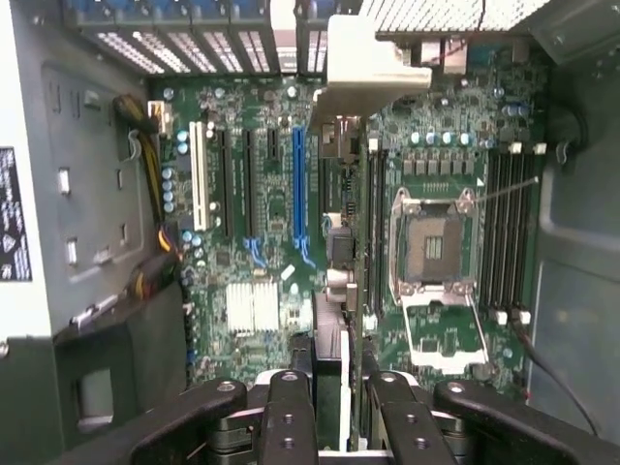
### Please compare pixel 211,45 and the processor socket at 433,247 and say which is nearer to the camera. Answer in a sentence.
The nearer one is pixel 211,45.

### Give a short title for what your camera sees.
Gripper working inside an open computer

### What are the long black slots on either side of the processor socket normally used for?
Holding memory (RAM) modules

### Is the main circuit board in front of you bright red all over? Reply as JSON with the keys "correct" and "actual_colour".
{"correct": false, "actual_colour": "green"}

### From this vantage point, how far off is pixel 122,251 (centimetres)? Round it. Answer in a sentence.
That's 27 centimeters.

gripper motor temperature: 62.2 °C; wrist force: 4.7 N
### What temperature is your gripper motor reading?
62.2 °C

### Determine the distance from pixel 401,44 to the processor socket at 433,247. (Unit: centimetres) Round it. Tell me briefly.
Straight line: 17 centimeters.

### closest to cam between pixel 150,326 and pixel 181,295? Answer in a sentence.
Pixel 150,326 is closer to the camera.

